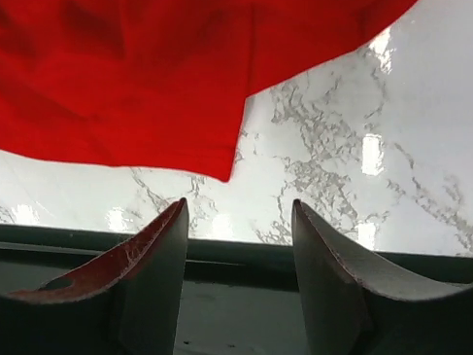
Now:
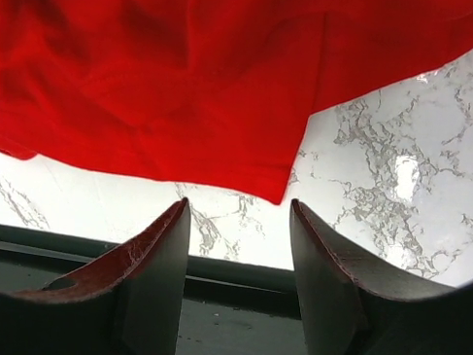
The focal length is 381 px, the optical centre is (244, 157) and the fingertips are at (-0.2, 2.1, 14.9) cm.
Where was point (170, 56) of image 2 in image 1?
[108, 50]
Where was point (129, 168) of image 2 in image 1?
[84, 157]
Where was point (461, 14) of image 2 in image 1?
[367, 2]
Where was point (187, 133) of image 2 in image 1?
[136, 120]
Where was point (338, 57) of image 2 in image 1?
[266, 44]
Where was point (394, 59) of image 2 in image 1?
[315, 44]
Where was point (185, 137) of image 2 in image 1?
[134, 124]
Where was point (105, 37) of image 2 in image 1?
[47, 33]
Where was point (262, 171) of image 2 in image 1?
[209, 152]
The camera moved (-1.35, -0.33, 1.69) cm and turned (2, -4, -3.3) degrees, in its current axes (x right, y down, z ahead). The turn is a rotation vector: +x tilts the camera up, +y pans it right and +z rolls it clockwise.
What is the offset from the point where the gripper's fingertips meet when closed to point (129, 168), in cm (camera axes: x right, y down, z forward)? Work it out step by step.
In image 1: (84, 157)
Lens distortion: small
Corrected for the turn = (84, 157) rotated by (-2, 4, 3.3) degrees = (114, 162)
Disparity in x = 114 - 129 = -15 px
Pixels from centre = 114 - 244 = -130 px
Depth = (focal length * move right - pixels from centre * move ahead) / disparity = (381 * (-1.35) - (-130) * 1.69) / (-15) = (-514.35 - (-219.7)) / (-15) = -294.65 / (-15) = 19.6 cm
Right of the camera = (x - centre x) * depth / focal length = (129 - 244) * 19.6 / 381 = -5.9 cm
Down from the camera = (y - centre y) * depth / focal length = (168 - 157) * 19.6 / 381 = 0.6 cm
From the fingertips = (right, down, depth) - fingertips = (-5.9, 0.6, 19.6) - (-0.2, 2.1, 14.9) = (-5.7, -1.5, 4.7) cm
Between the fingers? no
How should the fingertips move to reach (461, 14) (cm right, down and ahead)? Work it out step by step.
In image 1: (367, 2)
Lens distortion: small
Corrected for the turn = (367, 2) rotated by (-2, 4, 3.3) degrees = (404, 22)
Disparity in x = 404 - 461 = -57 px
Pixels from centre = 404 - 244 = 160 px
Depth = (focal length * move right - pixels from centre * move ahead) / disparity = (381 * (-1.35) - 160 * 1.69) / (-57) = (-514.35 - 270.4) / (-57) = -784.75 / (-57) = 13.8 cm
Right of the camera ~ 8.0 cm
Down from the camera ~ -5.3 cm
From the fingertips = (right, down, depth) - fingertips = (8.0, -5.3, 13.8) - (-0.2, 2.1, 14.9) = (8.2, -7.4, -1.1) cm
Between the fingers? no
